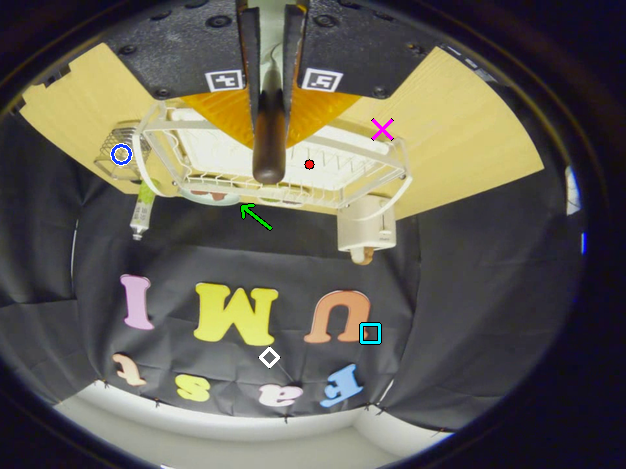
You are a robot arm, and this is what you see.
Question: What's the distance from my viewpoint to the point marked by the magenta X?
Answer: 28.2 centimetres

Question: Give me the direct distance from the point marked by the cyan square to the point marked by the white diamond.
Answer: 49.9 centimetres

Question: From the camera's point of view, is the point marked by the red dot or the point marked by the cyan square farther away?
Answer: the point marked by the cyan square

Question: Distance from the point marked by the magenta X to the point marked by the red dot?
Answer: 18.1 centimetres

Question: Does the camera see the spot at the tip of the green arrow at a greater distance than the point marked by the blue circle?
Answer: yes

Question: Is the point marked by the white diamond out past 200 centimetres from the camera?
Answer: no

